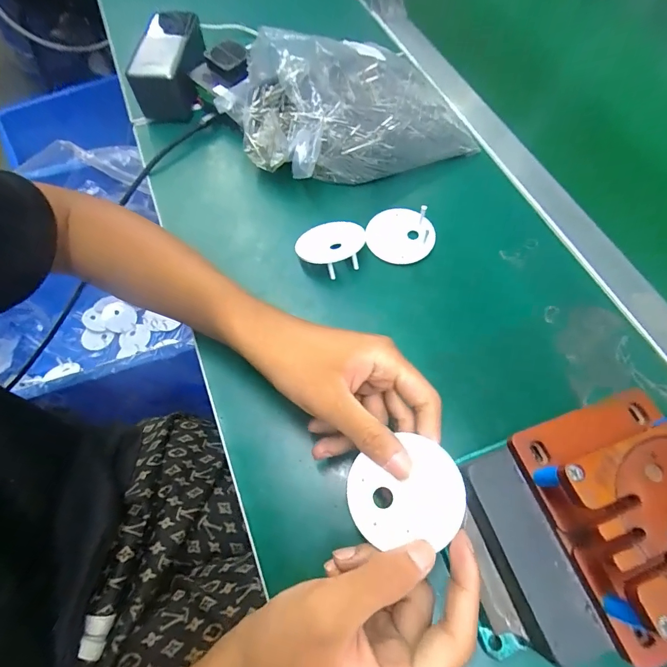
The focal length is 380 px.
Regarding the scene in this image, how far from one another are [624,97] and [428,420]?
78.0 cm

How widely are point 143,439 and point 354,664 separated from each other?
0.35 m

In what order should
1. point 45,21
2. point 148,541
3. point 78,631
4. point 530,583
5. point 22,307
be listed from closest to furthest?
point 530,583
point 78,631
point 148,541
point 22,307
point 45,21

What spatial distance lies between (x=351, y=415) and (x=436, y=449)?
53 millimetres

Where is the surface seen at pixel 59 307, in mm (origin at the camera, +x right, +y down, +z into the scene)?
(-543, -52, 751)

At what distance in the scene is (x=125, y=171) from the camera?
2.046ft

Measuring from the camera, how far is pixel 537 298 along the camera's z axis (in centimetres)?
33.1

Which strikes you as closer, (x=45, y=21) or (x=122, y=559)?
(x=122, y=559)

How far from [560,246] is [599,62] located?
1.805ft

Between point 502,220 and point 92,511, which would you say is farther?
point 502,220

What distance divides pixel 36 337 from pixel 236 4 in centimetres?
79.7

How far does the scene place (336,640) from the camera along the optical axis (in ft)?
0.56

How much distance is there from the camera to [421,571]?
18.4 centimetres

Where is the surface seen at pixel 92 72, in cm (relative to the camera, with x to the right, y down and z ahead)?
(-82.8, -89.5, 130.2)

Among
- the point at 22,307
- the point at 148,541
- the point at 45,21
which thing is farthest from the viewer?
the point at 45,21

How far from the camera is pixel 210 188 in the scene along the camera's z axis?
0.40m

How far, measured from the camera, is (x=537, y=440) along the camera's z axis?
21.5 cm

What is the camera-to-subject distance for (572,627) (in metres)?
0.19

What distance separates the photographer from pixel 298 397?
22.5 cm

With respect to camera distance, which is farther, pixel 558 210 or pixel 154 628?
pixel 558 210

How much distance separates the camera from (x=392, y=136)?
1.167 feet

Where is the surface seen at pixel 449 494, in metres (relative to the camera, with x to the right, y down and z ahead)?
(0.063, 0.087, 0.206)

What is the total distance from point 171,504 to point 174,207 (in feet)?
0.99
